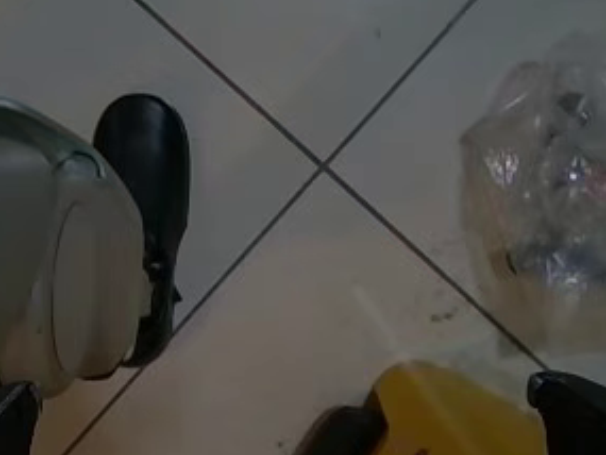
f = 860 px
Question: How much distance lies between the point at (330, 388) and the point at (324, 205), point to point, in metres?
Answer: 0.140

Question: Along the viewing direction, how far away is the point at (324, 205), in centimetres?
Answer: 63.5

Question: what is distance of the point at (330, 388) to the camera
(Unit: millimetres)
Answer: 659

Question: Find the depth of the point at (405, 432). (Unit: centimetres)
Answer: 55.8

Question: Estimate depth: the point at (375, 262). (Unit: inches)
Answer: 25.3

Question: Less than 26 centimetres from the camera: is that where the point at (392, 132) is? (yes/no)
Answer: no

